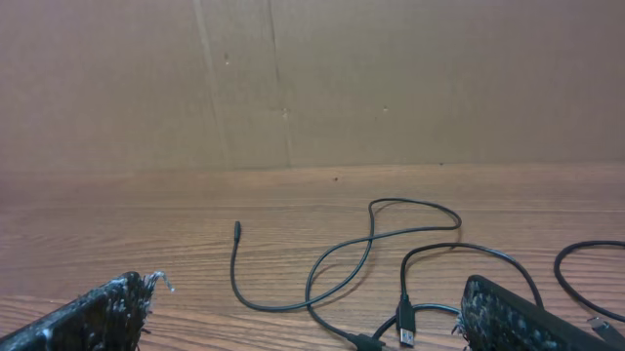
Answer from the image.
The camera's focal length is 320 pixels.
The TCP must translate sideways to align with the small plug at (x=404, y=315), by 8.7 centimetres to the right.
Counting only the direction the gripper points, the small plug at (x=404, y=315) is ahead of the jaw tips by 14.0 centimetres.
In the camera picture, the jaws need to travel toward the small plug at (x=404, y=315) by going down.
